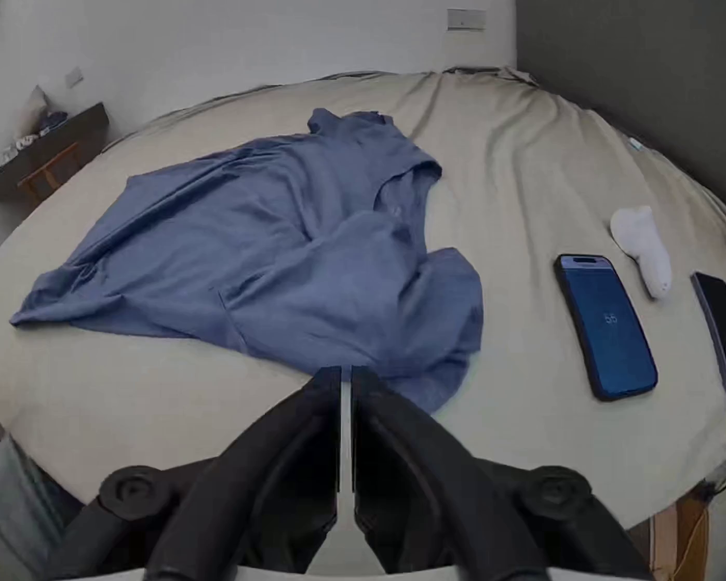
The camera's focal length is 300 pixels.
Compute the depth of the point at 413,217 in camera coordinates. In cm, please. 31.9 centimetres.
How much distance separates the camera from the point at 243,81? In cm, please. 108.2 centimetres.
The point at 536,174 or the point at 565,59: which one is farther away from the camera? The point at 565,59.
